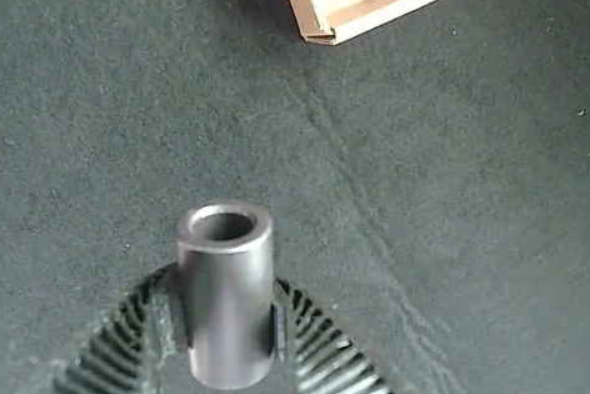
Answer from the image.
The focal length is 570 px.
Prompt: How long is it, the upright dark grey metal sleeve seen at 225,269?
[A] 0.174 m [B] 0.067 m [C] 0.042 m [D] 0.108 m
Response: C

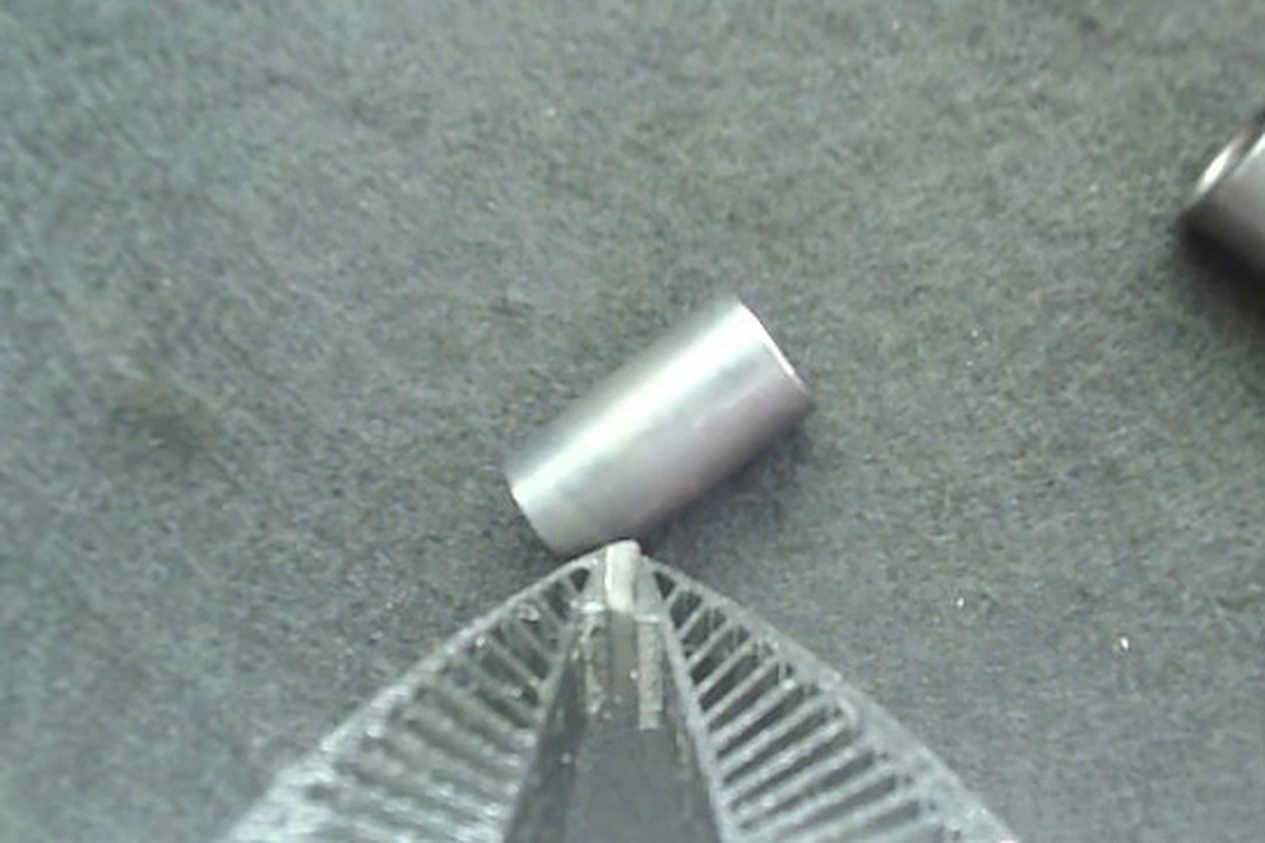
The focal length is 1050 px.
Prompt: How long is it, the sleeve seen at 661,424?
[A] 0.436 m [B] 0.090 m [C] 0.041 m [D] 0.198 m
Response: C

